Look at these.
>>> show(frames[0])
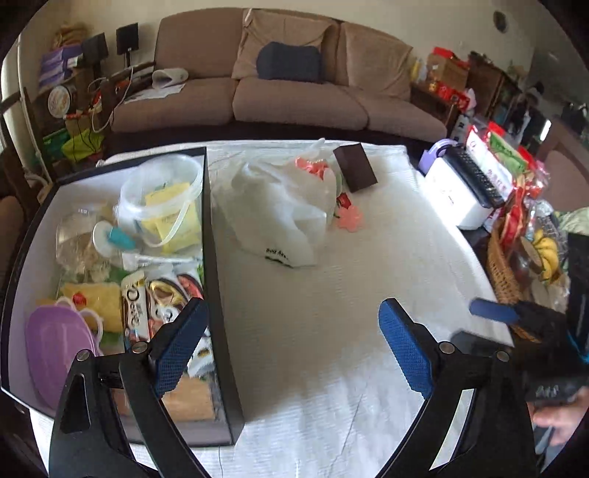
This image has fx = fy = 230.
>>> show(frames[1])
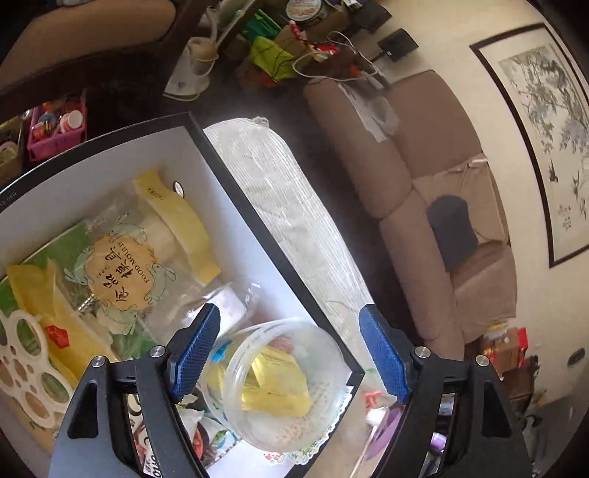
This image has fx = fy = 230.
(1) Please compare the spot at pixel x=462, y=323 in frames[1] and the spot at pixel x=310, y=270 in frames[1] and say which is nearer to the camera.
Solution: the spot at pixel x=310, y=270 in frames[1]
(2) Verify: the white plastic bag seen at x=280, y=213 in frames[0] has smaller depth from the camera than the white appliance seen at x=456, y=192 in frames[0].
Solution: yes
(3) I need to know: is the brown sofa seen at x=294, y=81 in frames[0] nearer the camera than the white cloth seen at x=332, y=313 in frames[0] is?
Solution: no
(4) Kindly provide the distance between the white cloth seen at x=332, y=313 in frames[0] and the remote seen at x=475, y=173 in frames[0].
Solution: ~43.5 centimeters
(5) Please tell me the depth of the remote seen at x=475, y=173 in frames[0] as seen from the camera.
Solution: ~36.7 centimeters
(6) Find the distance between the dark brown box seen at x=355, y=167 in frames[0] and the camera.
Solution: ~43.0 centimeters
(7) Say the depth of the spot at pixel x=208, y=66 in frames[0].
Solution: ~100.3 centimeters
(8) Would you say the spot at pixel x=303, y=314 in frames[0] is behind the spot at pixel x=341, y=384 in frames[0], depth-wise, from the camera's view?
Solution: yes
